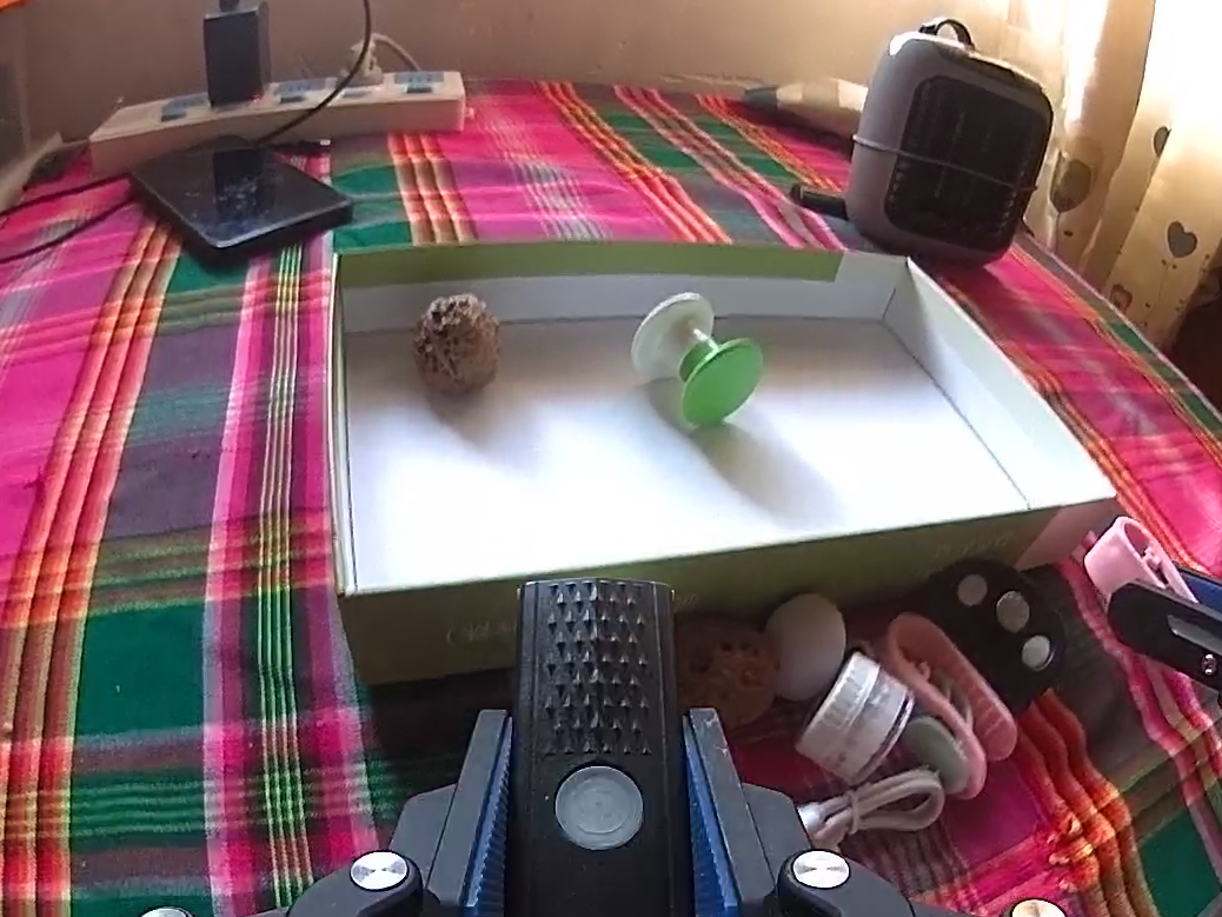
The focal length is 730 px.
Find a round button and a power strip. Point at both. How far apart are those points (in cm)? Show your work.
Round button: at (598, 802), depth ≈ 10.2 cm
Power strip: at (409, 100), depth ≈ 38.1 cm
Gap in the image plane ≈ 33.8 cm
Depth gap = 38.1 - 10.2 = 27.9 cm
Total distance = sqrt(gap in the image plane^2 + depth gap^2) = sqrt(33.8^2 + 27.9^2) = 43.8 cm
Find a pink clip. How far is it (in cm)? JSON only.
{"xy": [1122, 557], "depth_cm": 16.8}
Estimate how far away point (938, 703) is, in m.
0.163
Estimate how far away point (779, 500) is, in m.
0.222
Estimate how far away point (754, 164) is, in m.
0.442
